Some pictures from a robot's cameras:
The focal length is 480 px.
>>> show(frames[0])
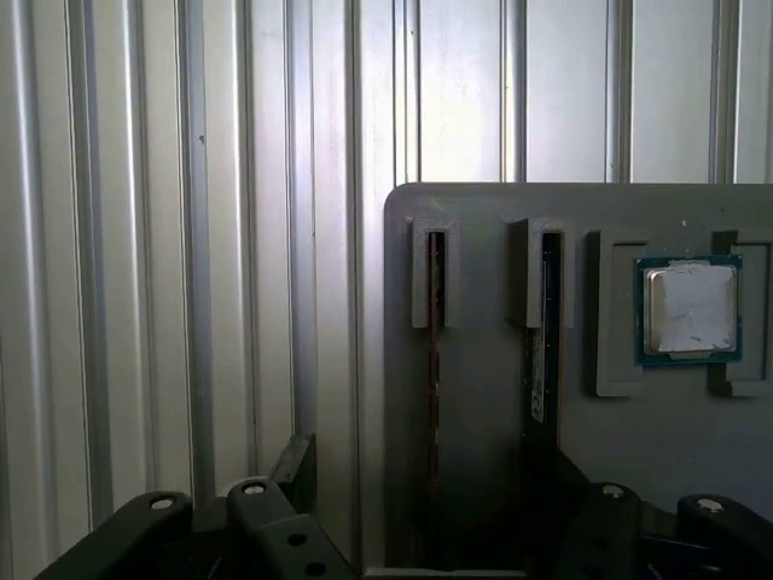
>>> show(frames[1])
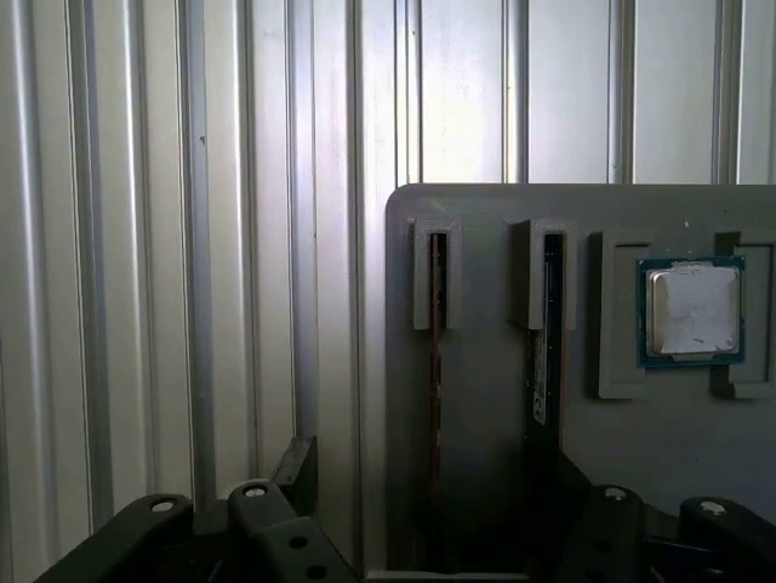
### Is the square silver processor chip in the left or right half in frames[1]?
Right

